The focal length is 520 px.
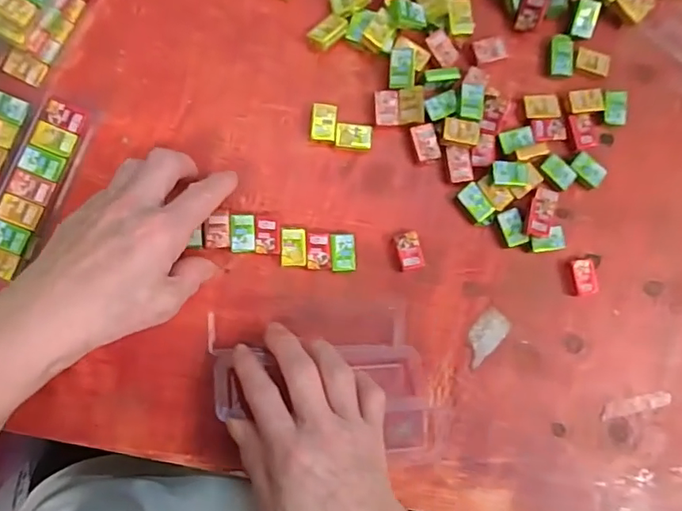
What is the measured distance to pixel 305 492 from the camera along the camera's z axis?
27.8 cm

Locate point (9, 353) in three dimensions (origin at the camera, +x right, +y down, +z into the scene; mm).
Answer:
(-159, 47, 230)

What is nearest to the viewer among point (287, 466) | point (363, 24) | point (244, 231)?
point (287, 466)

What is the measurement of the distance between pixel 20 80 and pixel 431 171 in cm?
28.6

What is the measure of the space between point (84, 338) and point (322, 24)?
0.887 ft

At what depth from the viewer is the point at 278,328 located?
0.334m

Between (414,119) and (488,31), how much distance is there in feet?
0.304

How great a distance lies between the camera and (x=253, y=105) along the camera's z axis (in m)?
0.374

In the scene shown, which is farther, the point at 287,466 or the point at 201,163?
the point at 201,163

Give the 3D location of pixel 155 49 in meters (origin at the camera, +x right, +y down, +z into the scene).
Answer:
(-0.130, -0.142, 0.367)

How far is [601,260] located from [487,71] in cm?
16.3

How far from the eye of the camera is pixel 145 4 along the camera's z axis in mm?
371

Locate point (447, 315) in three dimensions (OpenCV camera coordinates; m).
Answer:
(0.074, 0.044, 0.379)

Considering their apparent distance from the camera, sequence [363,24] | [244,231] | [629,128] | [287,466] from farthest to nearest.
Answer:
[629,128]
[363,24]
[244,231]
[287,466]

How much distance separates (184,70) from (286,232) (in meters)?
0.134

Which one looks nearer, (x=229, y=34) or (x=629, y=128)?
(x=229, y=34)

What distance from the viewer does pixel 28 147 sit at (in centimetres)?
32.0

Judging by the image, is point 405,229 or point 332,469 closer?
point 332,469

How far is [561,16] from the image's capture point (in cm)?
42.9

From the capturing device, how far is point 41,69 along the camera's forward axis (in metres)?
0.341

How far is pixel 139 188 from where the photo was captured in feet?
0.932

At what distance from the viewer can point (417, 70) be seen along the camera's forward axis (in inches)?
15.54

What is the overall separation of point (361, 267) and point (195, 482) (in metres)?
0.190
